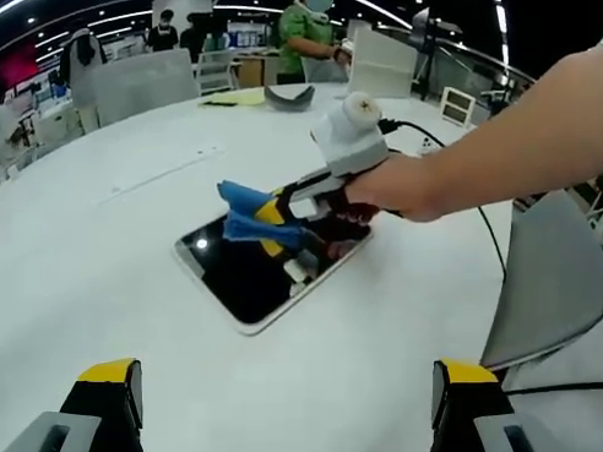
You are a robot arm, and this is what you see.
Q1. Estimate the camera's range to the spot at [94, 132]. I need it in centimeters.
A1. 68.9 cm

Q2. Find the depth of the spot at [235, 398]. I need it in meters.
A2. 0.184 m

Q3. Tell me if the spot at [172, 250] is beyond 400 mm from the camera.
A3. no

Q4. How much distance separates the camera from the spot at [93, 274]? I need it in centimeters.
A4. 25.6 cm

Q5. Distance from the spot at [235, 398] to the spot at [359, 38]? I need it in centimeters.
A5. 126.0 cm

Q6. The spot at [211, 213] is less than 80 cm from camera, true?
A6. yes

